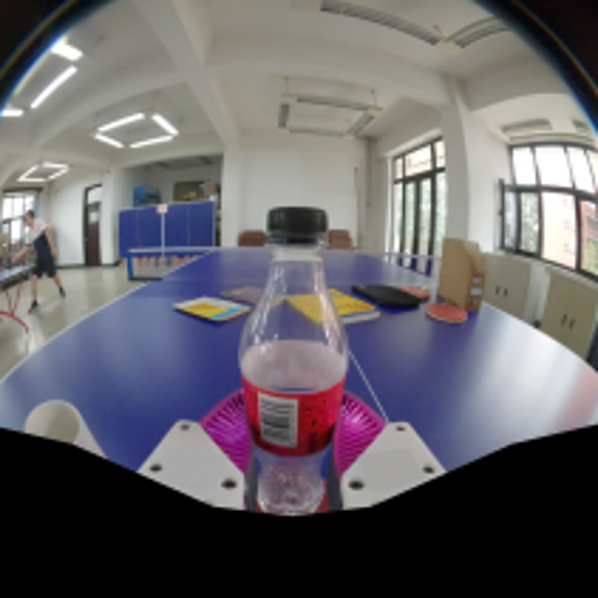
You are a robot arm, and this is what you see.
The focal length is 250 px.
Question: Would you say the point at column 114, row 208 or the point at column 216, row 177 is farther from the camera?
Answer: point at column 216, row 177

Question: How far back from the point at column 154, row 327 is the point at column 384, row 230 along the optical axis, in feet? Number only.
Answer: 17.5

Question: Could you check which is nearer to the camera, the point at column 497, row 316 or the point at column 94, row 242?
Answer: point at column 497, row 316

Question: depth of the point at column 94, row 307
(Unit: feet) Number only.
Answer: 8.8

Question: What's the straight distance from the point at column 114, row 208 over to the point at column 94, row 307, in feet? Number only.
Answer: 16.1

